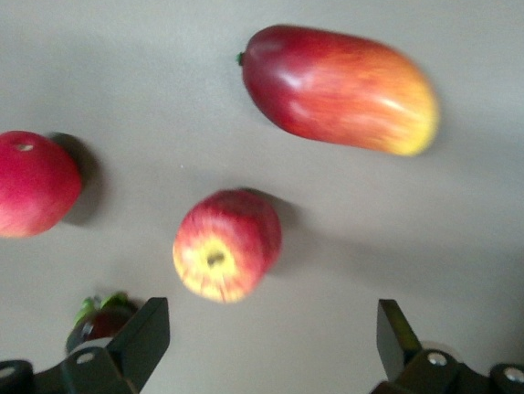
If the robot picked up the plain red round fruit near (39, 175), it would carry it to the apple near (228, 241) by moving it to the right in the frame.
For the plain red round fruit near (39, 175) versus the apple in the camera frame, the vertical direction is up.
